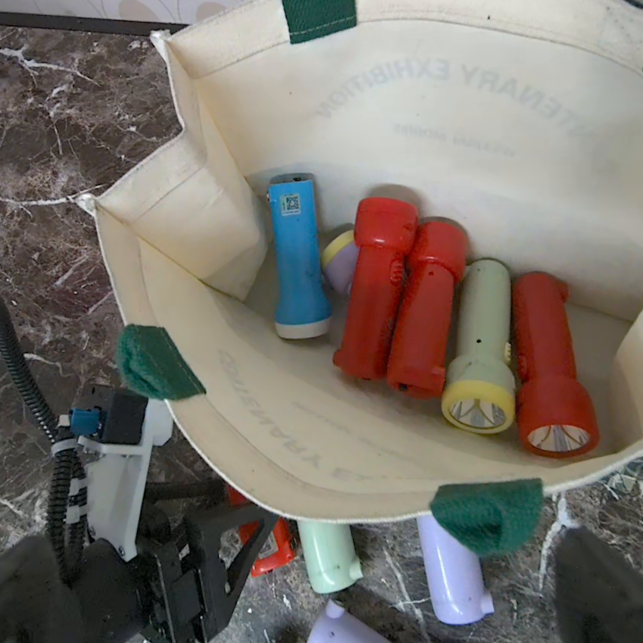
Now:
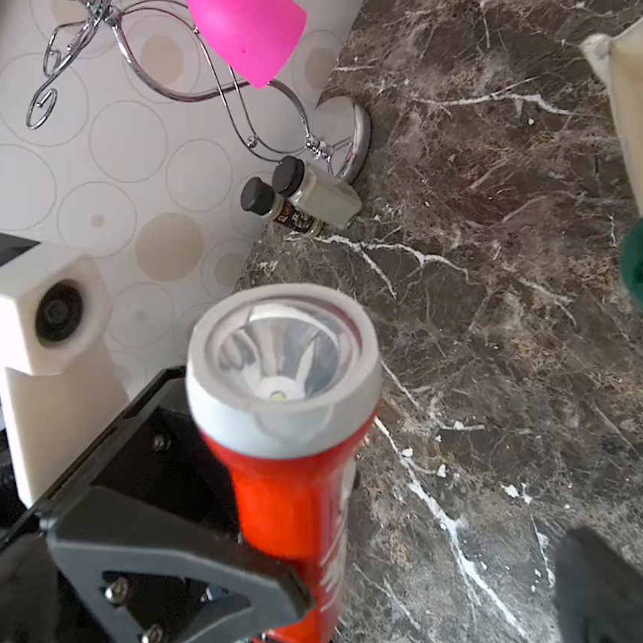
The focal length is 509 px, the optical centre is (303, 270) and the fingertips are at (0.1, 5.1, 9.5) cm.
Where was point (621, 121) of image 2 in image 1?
[114, 253]
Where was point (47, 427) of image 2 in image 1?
out of view
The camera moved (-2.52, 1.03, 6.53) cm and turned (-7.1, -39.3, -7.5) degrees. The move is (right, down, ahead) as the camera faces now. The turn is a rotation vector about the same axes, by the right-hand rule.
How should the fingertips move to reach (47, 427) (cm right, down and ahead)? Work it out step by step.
Match in image 1: out of view, so can't triangulate
Depth by eye ≈ 17.5 cm
Right of the camera ≈ -8.8 cm
Down from the camera ≈ 5.0 cm
From the fingertips = (right, down, depth) − fingertips = (-8.8, 5.0, 17.5) − (0.1, 5.1, 9.5) = (-8.9, -0.1, 8.0) cm
Would the fingertips close on that exact spot? no
